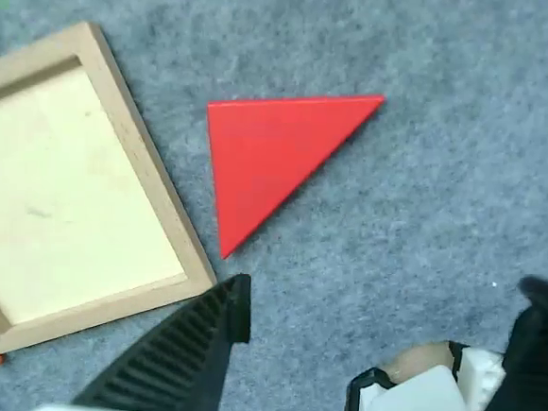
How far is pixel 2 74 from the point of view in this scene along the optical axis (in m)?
0.164

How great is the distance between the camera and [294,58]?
0.533 ft

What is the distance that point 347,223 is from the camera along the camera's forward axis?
184 millimetres

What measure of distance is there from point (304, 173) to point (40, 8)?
0.392 ft

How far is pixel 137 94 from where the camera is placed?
0.565 feet

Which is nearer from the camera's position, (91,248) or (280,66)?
(280,66)

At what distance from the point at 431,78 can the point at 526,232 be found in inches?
3.06

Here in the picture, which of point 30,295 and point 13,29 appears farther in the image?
point 30,295

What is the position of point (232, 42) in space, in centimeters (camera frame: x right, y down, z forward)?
(-1.5, -6.2, 16.2)

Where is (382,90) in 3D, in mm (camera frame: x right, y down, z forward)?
(42, -44, 164)

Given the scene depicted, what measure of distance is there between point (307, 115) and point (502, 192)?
0.284 ft

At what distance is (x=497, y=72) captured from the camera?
0.523 ft

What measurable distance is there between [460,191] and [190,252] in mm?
117

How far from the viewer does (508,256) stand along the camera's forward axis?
184 mm

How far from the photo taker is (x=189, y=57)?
165 millimetres

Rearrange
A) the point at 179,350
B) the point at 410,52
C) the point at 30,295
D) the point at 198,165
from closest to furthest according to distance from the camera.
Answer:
the point at 179,350
the point at 410,52
the point at 198,165
the point at 30,295

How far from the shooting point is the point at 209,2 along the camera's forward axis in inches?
6.20
